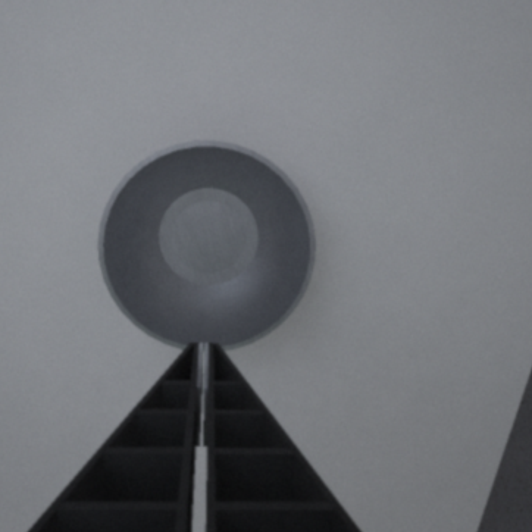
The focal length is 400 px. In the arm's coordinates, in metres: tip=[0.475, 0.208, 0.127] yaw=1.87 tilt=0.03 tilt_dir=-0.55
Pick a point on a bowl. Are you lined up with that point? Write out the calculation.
Bowl: pixel (206, 246)
Spot straight below the gripper: (212, 262)
Error right in the picture ≈ -0.004 m
Error up in the picture ≈ 0.012 m
Picture right, in the arm's axes = (cos(yaw), sin(yaw)) = (cos(1.87), sin(1.87)) = (-0.295, 0.956)
Picture up, in the arm's axes = (-sin(yaw), cos(yaw)) = (-0.956, -0.295)
Move = error right × picture right + error up × picture up = -0.004 × (-0.295, 0.956) + 0.012 × (-0.956, -0.295) = (-0.010, -0.007) m
Target = tip + move = (0.475, 0.208) + (-0.010, -0.007) = (0.465, 0.201) m
Length of the move = √((-0.010)² + (-0.007)²) = 0.012 m
Lined up (within 0.02 m)? 0.012 < 0.02, so yes
